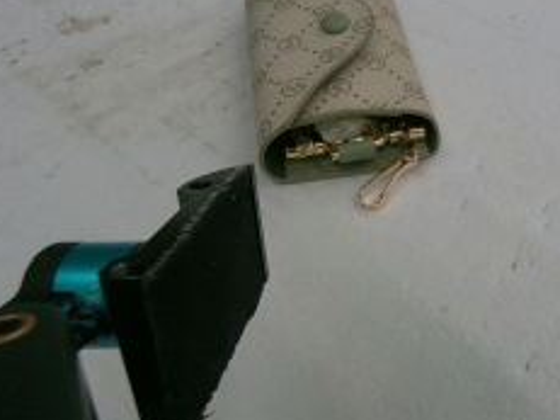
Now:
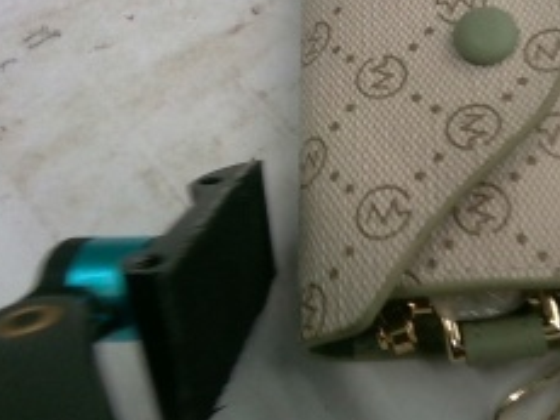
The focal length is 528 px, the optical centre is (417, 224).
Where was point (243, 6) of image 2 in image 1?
[210, 42]
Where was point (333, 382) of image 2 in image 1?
[277, 191]
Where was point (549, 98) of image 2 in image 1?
[363, 41]
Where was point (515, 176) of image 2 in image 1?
[352, 74]
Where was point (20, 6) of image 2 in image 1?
[75, 51]
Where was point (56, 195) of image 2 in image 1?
[113, 131]
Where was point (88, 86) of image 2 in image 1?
[123, 83]
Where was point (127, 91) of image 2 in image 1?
[147, 84]
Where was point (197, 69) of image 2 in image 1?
[187, 71]
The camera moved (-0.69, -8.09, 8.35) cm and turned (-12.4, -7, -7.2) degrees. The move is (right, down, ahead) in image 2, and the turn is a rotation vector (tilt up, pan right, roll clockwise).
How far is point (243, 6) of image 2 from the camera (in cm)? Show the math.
In image 1: (210, 42)
Lens distortion: small
Corrected for the turn = (210, 42) rotated by (12.4, 7, 7.2) degrees = (296, -111)
Parallax in y = -111 - 6 = -117 px
Pixels from centre = -111 - 224 = -335 px
Depth = (focal length * move down - pixels from centre * move ahead) / parallax = (528 * (-8.09) - (-335) * 8.35) / (-117) = (-4271.52 - (-2797.25)) / (-117) = -1474.27 / (-117) = 12.6 cm
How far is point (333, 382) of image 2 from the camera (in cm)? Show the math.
In image 1: (277, 191)
Lens distortion: small
Corrected for the turn = (277, 191) rotated by (12.4, 7, 7.2) degrees = (353, 61)
Parallax in y = 61 - 382 = -321 px
Pixels from centre = 61 - 224 = -163 px
Depth = (focal length * move down - pixels from centre * move ahead) / parallax = (528 * (-8.09) - (-163) * 8.35) / (-321) = (-4271.52 - (-1361.05)) / (-321) = -2910.47 / (-321) = 9.1 cm
